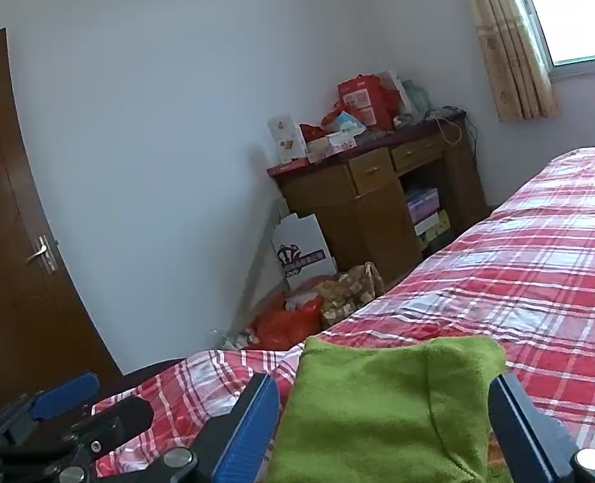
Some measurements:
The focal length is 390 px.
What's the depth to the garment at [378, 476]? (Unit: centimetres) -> around 24.4 cm
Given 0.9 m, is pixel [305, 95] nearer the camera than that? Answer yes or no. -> no
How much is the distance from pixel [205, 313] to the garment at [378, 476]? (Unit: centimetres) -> around 172.8 cm
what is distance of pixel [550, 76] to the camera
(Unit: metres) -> around 1.712 m
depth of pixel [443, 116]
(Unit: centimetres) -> around 211.2 cm
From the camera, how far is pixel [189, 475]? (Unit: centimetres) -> around 8.0 cm
